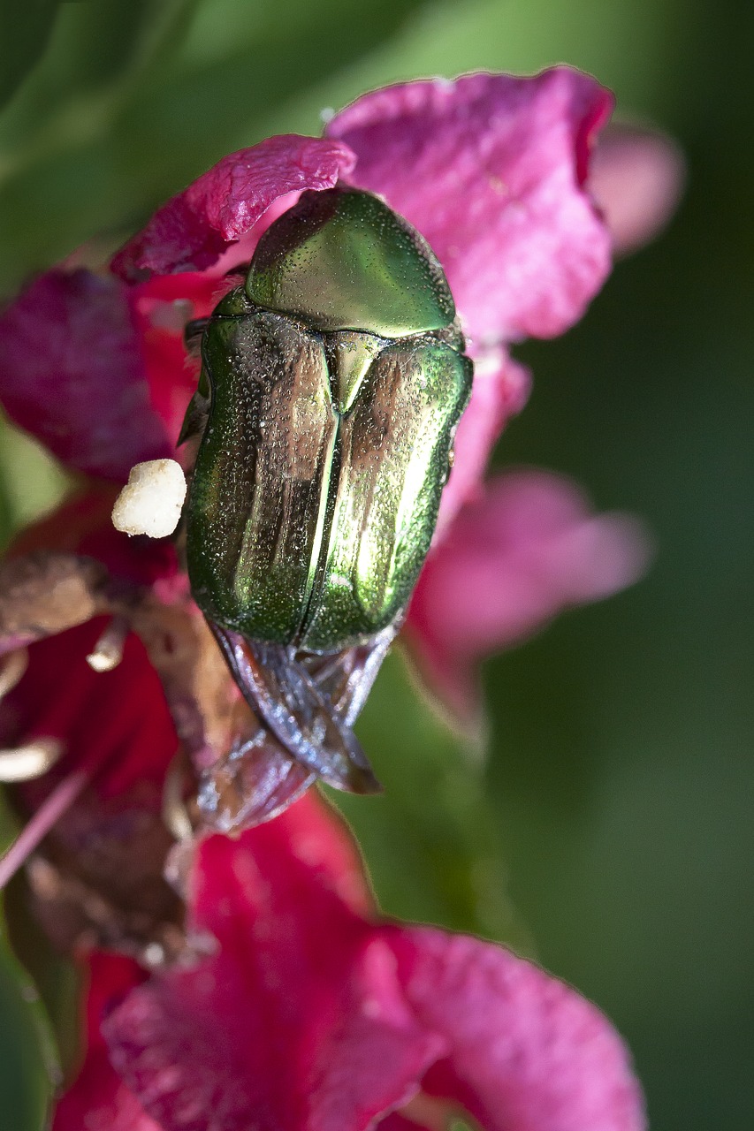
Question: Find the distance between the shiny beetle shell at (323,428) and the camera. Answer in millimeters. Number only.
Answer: 67

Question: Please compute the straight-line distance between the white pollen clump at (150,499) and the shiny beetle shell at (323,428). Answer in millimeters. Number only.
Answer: 6

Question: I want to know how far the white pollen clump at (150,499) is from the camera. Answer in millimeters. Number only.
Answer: 67

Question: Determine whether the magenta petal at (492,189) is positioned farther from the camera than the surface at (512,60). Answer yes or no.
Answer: No.

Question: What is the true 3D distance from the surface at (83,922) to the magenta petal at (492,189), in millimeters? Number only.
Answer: 31

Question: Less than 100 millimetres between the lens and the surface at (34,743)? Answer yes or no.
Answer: Yes.

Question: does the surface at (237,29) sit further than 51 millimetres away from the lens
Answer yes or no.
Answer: Yes.

